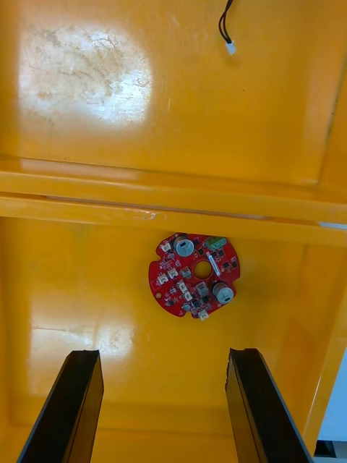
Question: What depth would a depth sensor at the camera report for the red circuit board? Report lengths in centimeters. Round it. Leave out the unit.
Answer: 27

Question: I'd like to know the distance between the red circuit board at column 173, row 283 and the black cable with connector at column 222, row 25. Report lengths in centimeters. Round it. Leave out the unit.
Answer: 22

